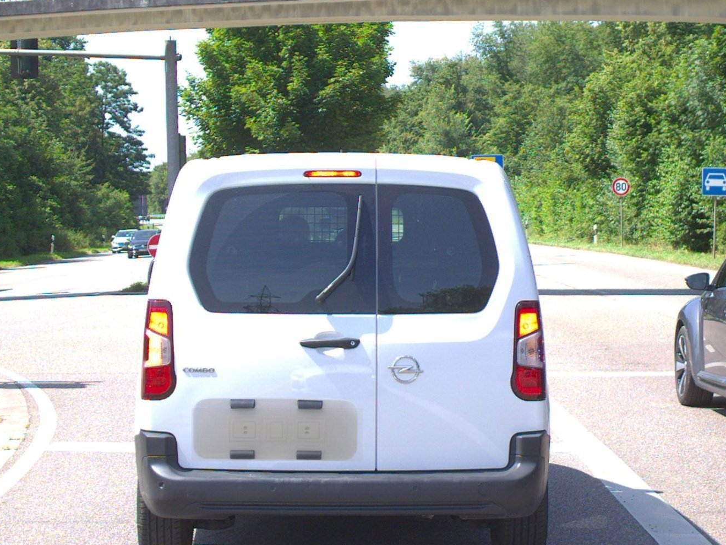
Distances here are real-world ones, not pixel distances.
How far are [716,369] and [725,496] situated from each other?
4.61m

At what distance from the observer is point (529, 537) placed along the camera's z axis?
7965mm

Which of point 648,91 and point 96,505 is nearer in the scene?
point 96,505

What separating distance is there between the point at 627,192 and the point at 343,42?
28456 mm

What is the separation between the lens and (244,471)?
773cm

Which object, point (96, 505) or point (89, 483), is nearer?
point (96, 505)

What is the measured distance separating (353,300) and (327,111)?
138ft

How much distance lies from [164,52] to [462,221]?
3618 centimetres

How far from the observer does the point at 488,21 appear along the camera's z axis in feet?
129

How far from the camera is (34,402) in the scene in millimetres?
15829

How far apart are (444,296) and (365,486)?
1.79 m

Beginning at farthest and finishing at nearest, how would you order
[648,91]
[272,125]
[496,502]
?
[648,91], [272,125], [496,502]

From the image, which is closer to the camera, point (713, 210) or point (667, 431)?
point (667, 431)

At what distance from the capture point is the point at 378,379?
7.65 meters

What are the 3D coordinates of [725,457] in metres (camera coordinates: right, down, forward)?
(2.37, 1.20, 12.32)

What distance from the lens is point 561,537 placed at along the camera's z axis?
918 cm

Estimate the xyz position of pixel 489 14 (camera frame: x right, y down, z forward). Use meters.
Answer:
(2.56, -5.23, 38.36)

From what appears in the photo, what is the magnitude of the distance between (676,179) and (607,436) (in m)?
58.6

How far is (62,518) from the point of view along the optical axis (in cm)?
968

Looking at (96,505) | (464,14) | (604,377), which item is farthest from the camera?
(464,14)

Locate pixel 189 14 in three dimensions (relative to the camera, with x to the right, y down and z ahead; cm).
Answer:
(-372, -547, 4030)

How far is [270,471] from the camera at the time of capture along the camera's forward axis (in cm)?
770

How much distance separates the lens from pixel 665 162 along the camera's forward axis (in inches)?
2826
